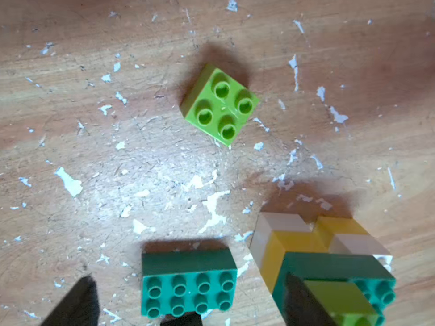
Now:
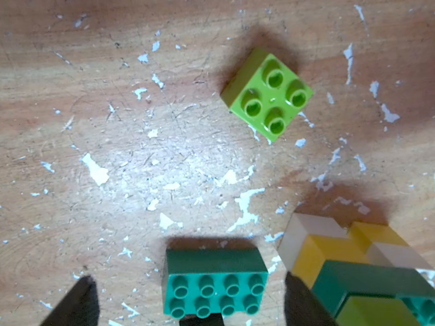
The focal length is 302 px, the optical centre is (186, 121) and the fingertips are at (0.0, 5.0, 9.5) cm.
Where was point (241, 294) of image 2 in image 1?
[213, 291]
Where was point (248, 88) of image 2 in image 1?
[199, 99]
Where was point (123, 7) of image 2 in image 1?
[85, 35]
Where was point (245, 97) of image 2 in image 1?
[197, 107]
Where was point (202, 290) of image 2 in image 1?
[175, 290]
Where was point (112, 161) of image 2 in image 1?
[84, 173]
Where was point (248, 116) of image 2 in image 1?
[201, 124]
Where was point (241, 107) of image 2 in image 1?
[194, 117]
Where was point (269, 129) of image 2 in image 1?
[222, 135]
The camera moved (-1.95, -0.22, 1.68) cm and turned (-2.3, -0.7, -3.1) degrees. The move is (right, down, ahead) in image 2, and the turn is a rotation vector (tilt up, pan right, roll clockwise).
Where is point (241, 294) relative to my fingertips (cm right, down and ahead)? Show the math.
Same point in image 1: (213, 291)
Lens distortion: small
Corrected for the turn = (213, 291) rotated by (2.3, 0.7, 3.1) degrees = (207, 277)
Shift in x = 207 - 241 = -34 px
Pixels from centre = 207 - 186 = 21 px
Depth = (focal length · move right - pixels from centre · move ahead) / shift = (302 · (-1.95) - 21 · 1.68) / (-34) = (-588.9 - 35.28) / (-34) = -624.18 / (-34) = 18.4 cm
Right of the camera ≈ 3.4 cm
Down from the camera ≈ 9.9 cm
Offset = (right, down, depth) - fingertips = (3.4, 9.9, 18.4) - (0.0, 5.0, 9.5) = (3.4, 4.9, 8.9) cm
Would the fingertips close on that exact spot? no
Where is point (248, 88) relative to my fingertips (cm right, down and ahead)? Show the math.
Same point in image 1: (199, 99)
Lens distortion: small
Corrected for the turn = (199, 99) rotated by (2.3, 0.7, 3.1) degrees = (204, 88)
Shift in x = 204 - 248 = -44 px
Pixels from centre = 204 - 186 = 18 px
Depth = (focal length · move right - pixels from centre · move ahead) / shift = (302 · (-1.95) - 18 · 1.68) / (-44) = (-588.9 - 30.24) / (-44) = -619.14 / (-44) = 14.1 cm
Right of the camera = (x - centre x) · depth / focal length = (248 - 186) · 14.1 / 302 = 2.9 cm
Down from the camera = (y - centre y) · depth / focal length = (88 - 121) · 14.1 / 302 = -1.5 cm
Offset = (right, down, depth) - fingertips = (2.9, -1.5, 14.1) - (0.0, 5.0, 9.5) = (2.9, -6.5, 4.6) cm
Would the fingertips close on that exact spot? no
